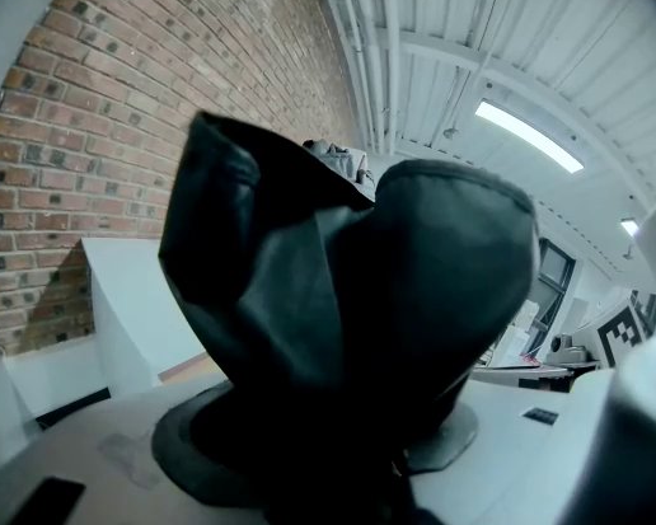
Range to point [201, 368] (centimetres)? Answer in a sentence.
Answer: Point [201, 368] sits 41.5 cm from the camera.
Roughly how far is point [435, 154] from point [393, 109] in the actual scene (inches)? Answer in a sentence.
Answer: The distance from point [435, 154] to point [393, 109] is 51.2 in.
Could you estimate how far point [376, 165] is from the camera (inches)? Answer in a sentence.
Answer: From the lens, point [376, 165] is about 109.5 in away.
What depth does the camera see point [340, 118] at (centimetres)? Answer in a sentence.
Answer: From the lens, point [340, 118] is about 158.8 cm away.
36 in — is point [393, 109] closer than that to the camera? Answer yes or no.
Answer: no
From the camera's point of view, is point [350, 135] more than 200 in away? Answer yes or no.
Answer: no
